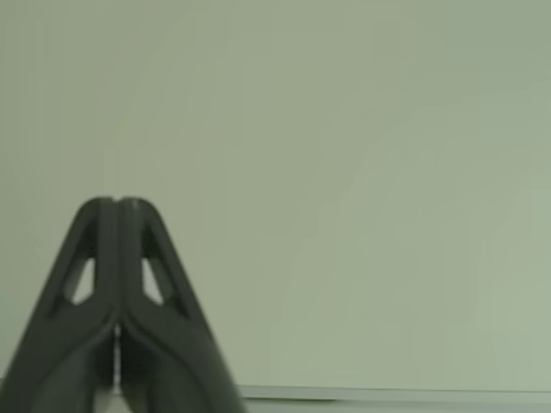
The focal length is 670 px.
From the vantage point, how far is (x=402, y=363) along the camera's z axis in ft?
2.868

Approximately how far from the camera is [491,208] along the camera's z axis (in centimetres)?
73.0

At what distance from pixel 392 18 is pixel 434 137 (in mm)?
131

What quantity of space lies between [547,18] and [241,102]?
0.839 feet

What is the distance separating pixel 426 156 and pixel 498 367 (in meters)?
0.336

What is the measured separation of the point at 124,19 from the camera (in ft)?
1.848

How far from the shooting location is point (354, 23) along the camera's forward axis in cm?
59.3

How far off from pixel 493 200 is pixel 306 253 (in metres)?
0.186

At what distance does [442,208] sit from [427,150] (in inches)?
2.96

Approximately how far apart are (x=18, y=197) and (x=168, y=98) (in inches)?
7.71

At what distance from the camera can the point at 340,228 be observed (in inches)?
28.86

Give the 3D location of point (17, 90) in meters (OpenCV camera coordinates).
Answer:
(-0.237, -0.110, 0.587)

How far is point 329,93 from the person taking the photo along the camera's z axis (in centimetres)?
63.3

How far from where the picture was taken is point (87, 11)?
553 millimetres

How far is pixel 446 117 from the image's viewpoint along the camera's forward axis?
25.94 inches

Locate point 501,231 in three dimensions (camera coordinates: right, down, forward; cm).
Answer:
(22.1, 2.4, 74.9)

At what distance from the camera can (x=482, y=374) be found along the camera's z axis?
89.5cm

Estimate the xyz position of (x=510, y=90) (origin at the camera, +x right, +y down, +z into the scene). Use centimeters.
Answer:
(20.1, -10.3, 64.8)
